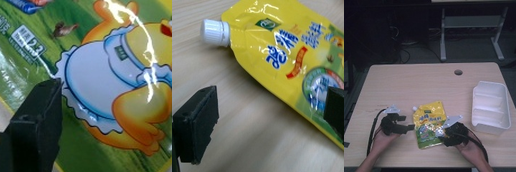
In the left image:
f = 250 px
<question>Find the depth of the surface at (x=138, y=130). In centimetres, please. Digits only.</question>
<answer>10.7</answer>
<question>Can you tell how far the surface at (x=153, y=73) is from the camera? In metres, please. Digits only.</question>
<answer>0.113</answer>
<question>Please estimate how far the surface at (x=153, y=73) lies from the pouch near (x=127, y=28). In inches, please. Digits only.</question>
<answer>1.0</answer>
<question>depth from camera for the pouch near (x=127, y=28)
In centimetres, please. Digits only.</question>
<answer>11.8</answer>
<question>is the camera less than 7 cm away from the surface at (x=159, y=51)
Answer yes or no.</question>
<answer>No</answer>
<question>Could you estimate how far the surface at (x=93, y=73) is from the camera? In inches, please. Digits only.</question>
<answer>4.4</answer>
